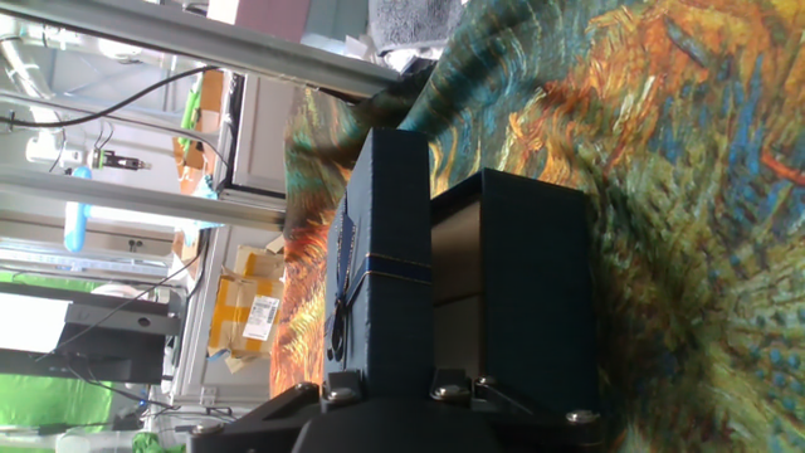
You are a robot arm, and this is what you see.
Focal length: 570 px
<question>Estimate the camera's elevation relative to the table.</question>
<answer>Roughly 9.3 inches</answer>
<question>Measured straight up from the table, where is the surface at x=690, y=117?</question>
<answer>Roughly 0.0 inches</answer>
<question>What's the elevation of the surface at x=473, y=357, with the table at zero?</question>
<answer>Roughly 2.3 inches</answer>
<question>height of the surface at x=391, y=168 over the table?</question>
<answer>Roughly 6.0 inches</answer>
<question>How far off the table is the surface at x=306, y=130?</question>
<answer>Roughly 2.6 inches</answer>
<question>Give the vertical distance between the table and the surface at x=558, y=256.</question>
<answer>Roughly 0.8 inches</answer>
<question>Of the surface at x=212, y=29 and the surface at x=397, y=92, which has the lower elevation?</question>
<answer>The surface at x=397, y=92</answer>
